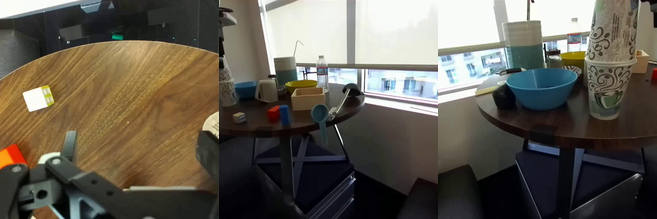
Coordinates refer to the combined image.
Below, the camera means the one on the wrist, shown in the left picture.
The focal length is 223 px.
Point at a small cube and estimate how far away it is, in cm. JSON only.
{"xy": [36, 99], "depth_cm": 32.5}
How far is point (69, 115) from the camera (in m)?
0.354
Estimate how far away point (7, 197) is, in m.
0.088
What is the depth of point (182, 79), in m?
0.312
